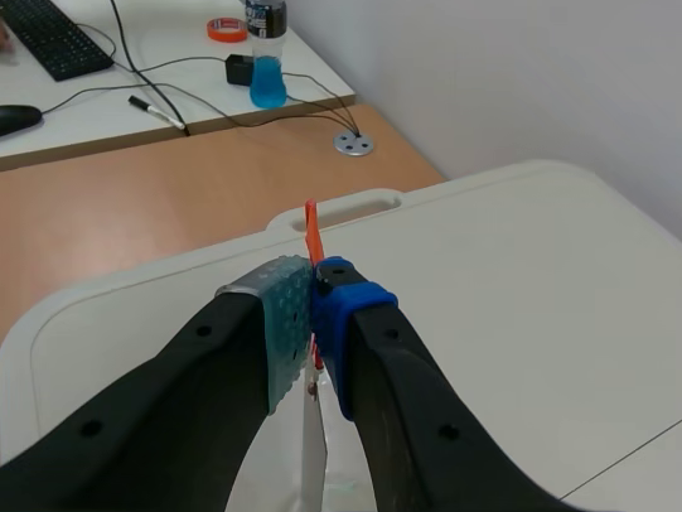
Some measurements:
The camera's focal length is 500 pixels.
the depth at the keyboard at [44, 29]? Answer in cm. No need to be exact. Return JSON.
Answer: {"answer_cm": 105}
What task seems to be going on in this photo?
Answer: Holding a thin orange-ended object over a white board
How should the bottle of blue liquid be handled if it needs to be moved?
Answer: Grip it gently around its side and keep it upright so that it doesn't tip or spill.
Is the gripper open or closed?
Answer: The gripper is closed, with its two fingertips pressed together.
Does the spot at [348, 460] lie farther from the camera than point [289, 202]? Return JSON.
Answer: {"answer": false}
Checking: how far is the spot at [348, 460] from the keyboard at [44, 29]? Answer in cm. No need to be exact. Return JSON.
Answer: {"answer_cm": 114}
